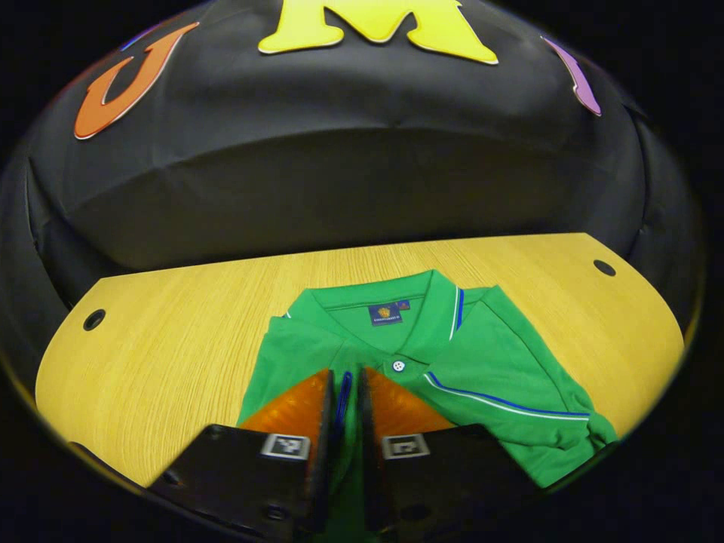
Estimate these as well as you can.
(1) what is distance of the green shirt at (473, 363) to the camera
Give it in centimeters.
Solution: 14.2
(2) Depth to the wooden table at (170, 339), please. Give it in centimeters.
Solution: 17.7
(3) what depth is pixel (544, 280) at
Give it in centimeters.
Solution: 22.1
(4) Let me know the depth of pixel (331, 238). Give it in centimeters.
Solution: 31.5
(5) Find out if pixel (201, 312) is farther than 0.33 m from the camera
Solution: nope
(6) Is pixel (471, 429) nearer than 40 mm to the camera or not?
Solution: nope
